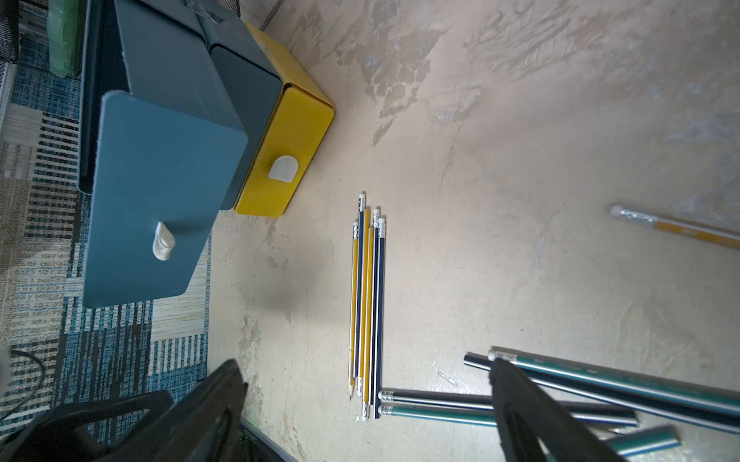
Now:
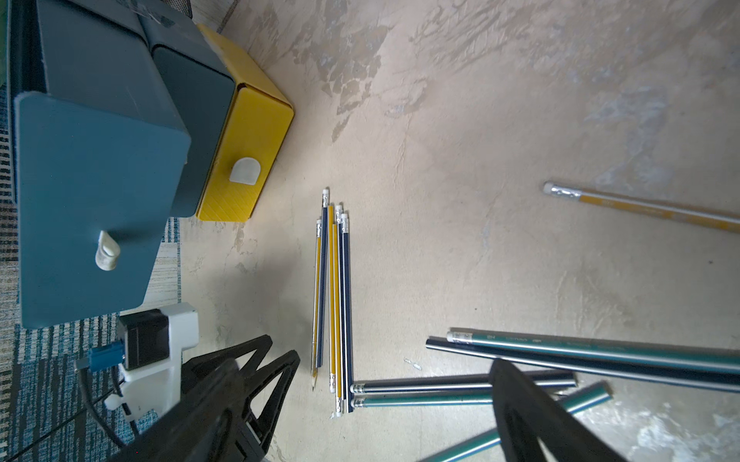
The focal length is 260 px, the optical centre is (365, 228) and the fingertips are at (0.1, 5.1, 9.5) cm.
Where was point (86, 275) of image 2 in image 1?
[143, 263]
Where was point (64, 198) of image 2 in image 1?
[131, 190]
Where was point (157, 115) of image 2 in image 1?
[219, 115]
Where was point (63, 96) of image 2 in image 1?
[143, 95]
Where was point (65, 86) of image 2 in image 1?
[144, 85]
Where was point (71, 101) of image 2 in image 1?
[149, 100]
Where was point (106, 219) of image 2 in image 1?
[163, 211]
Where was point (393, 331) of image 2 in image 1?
[428, 343]
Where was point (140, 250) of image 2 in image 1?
[191, 242]
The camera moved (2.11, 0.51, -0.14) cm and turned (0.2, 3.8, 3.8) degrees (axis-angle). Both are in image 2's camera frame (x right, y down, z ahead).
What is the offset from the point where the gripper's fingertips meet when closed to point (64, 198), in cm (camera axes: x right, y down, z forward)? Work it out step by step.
In image 1: (131, 190)
Lens distortion: small
Without the rotation = (131, 190) rotated by (-0.2, -3.8, -3.8) degrees = (96, 206)
Parallax in x = 96 - 64 = 32 px
Pixels from centre = 96 - 365 = -269 px
Depth = (focal length * move right - pixels from centre * move ahead) / parallax = (260 * 2.11 - (-269) * (-0.14)) / 32 = (548.6 - 37.66) / 32 = 510.94 / 32 = 16.0 cm
Right of the camera ~ -18.6 cm
Down from the camera ~ -1.7 cm
Offset = (right, down, depth) - fingertips = (-18.6, -1.7, 16.0) - (0.1, 5.1, 9.5) = (-18.7, -6.8, 6.5) cm
Is that point where the fingertips would close? no
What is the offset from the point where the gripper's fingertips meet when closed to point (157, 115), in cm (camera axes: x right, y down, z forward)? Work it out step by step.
In image 1: (219, 115)
Lens distortion: small
Without the rotation = (219, 115) rotated by (-0.2, -3.8, -3.8) degrees = (188, 122)
Parallax in x = 188 - 157 = 31 px
Pixels from centre = 188 - 365 = -177 px
Depth = (focal length * move right - pixels from centre * move ahead) / parallax = (260 * 2.11 - (-177) * (-0.14)) / 31 = (548.6 - 24.78) / 31 = 523.82 / 31 = 16.9 cm
Right of the camera ~ -13.6 cm
Down from the camera ~ -6.9 cm
Offset = (right, down, depth) - fingertips = (-13.6, -6.9, 16.9) - (0.1, 5.1, 9.5) = (-13.7, -12.0, 7.4) cm
Is that point where the fingertips would close? no
